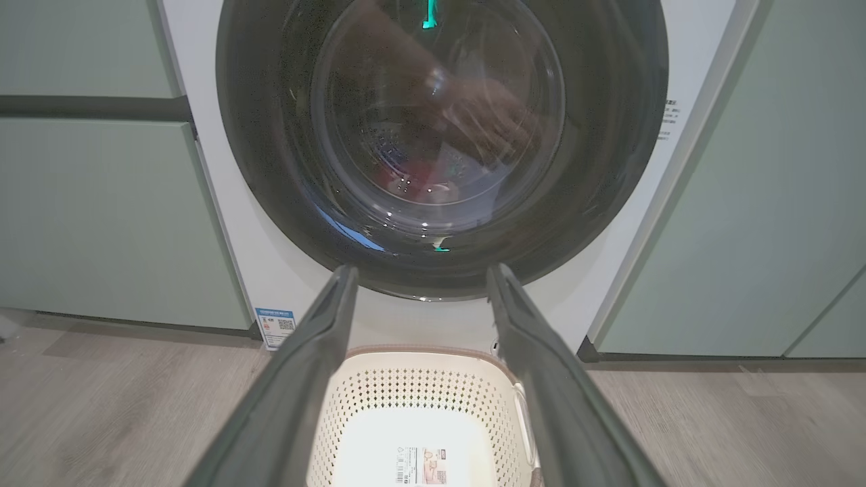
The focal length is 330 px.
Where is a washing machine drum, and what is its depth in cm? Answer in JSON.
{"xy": [443, 122], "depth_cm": 42.0}
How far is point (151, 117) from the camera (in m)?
0.411
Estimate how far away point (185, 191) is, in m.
0.463
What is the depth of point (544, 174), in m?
0.426
